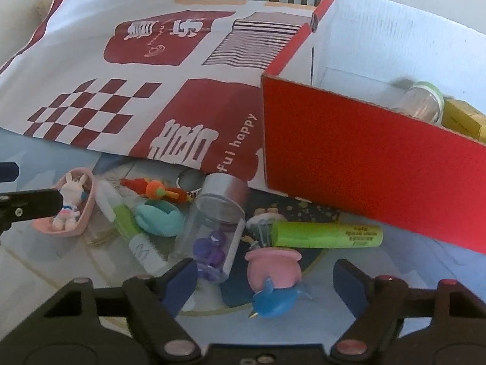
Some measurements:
If the green tube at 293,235 were mistakenly moved to exactly where the yellow block at 460,116 is, would it shift to the right or left?
[a] left
[b] right
-> b
If a wiper moved rightward across the whole photo, which would it pass later, the green tube or the yellow block at 460,116?
[a] the yellow block
[b] the green tube
-> a
